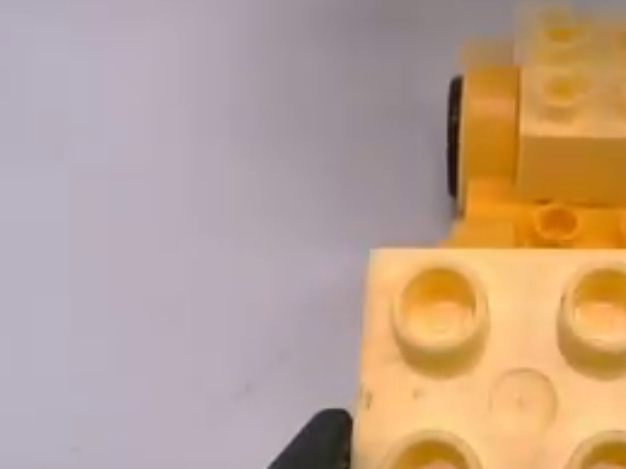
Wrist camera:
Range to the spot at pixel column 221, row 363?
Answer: 19.2 centimetres.
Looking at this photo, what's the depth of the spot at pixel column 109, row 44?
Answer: 26.1 centimetres.
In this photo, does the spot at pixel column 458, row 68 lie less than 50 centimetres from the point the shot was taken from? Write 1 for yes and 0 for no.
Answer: 1
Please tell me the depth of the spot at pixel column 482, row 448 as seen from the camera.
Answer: 8.7 centimetres.
